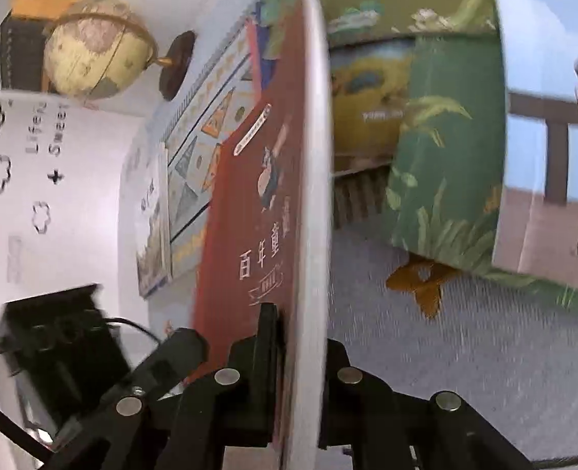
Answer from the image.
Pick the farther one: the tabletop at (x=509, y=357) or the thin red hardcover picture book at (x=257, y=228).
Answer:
The farther one is the thin red hardcover picture book.
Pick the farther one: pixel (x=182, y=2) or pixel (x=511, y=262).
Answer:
The farther one is pixel (x=182, y=2).
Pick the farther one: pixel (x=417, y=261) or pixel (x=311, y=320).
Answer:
The farther one is pixel (x=417, y=261).
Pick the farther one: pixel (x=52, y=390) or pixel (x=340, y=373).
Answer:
The farther one is pixel (x=52, y=390).
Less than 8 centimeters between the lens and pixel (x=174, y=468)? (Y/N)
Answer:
Y
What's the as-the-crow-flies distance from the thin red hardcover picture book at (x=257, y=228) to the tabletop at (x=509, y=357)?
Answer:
Somewhere around 14 centimeters.
